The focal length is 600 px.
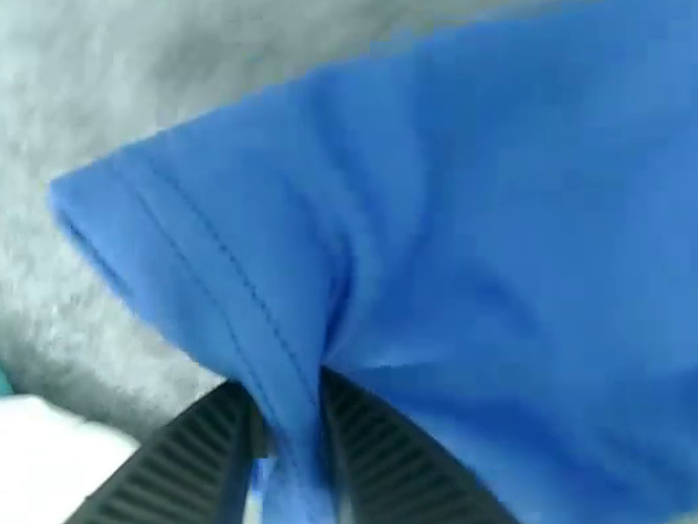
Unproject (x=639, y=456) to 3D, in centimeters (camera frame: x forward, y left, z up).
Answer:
(17.2, -8.2, -5.5)

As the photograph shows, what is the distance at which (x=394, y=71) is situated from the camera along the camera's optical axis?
14.6cm

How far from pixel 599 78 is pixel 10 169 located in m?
0.155

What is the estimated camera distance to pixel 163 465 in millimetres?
95

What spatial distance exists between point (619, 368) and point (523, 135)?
7.0cm

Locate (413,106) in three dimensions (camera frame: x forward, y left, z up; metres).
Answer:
(0.148, -0.015, 0.038)

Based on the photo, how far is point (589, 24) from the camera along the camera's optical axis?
14.4cm

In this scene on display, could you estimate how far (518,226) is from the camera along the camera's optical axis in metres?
0.158

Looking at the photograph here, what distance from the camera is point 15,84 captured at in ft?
0.519

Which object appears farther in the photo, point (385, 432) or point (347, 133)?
point (347, 133)

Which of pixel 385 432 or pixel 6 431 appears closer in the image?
pixel 385 432

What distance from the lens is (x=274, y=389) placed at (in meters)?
0.121

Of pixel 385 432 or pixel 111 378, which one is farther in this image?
pixel 111 378

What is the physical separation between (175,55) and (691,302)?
15.2 centimetres

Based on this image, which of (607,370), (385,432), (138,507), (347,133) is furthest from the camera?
(607,370)

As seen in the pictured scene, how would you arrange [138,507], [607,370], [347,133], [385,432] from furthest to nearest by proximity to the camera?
[607,370] → [347,133] → [385,432] → [138,507]

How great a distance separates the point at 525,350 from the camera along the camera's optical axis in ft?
0.543

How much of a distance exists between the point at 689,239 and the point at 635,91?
42 mm

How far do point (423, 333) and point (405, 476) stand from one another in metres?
0.072

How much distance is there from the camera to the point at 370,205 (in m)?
0.152

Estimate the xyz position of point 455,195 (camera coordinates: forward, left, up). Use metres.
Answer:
(0.155, -0.027, 0.017)

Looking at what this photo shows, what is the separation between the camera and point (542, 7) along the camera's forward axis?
150mm
